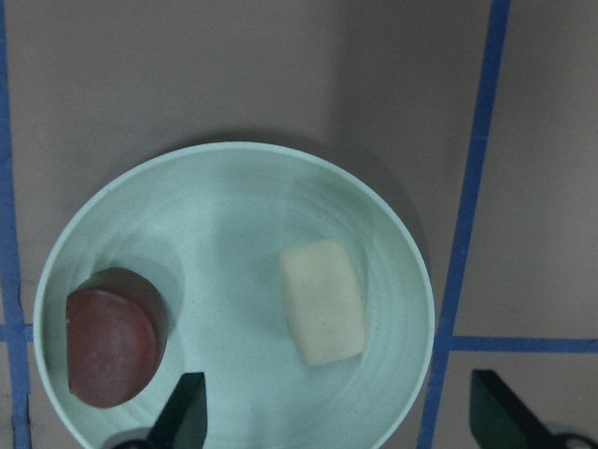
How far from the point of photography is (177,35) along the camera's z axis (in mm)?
202

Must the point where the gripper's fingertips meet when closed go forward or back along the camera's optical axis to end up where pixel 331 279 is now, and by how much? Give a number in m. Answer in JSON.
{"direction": "forward", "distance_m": 0.067}

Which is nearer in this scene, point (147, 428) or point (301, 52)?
point (301, 52)

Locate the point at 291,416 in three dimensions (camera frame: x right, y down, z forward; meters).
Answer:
(-0.007, 0.113, 0.254)

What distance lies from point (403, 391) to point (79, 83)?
229 mm

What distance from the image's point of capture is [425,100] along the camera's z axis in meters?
0.221

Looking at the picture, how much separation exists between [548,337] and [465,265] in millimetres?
75

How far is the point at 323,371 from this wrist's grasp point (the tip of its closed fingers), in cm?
9.3

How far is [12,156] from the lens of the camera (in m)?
0.207

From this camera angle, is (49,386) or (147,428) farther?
(147,428)

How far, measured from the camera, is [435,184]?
232 mm

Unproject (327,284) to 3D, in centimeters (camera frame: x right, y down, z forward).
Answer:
(1.3, 3.2, 22.6)

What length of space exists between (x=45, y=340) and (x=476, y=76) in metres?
0.250

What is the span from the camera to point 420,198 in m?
0.233

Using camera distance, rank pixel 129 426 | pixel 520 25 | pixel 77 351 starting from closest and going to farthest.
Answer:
1. pixel 77 351
2. pixel 520 25
3. pixel 129 426

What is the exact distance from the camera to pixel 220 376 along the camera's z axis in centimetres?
24.3

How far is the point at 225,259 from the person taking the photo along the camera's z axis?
0.745 feet

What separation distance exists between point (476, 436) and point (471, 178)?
13.6 cm

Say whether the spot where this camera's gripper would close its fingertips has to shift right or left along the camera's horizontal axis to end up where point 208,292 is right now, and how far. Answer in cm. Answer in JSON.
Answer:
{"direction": "left", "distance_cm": 6.2}

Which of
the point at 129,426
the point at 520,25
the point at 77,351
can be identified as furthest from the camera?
the point at 129,426

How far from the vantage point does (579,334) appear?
265 mm

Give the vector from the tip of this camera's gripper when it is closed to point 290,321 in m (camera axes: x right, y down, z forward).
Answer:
(-0.019, -0.007, 0.068)

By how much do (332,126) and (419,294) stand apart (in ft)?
0.324

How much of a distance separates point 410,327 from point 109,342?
0.497 ft

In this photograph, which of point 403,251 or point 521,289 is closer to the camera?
point 403,251

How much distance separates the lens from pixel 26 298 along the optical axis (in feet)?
0.738

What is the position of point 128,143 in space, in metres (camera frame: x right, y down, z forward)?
(-0.085, -0.039, 0.211)
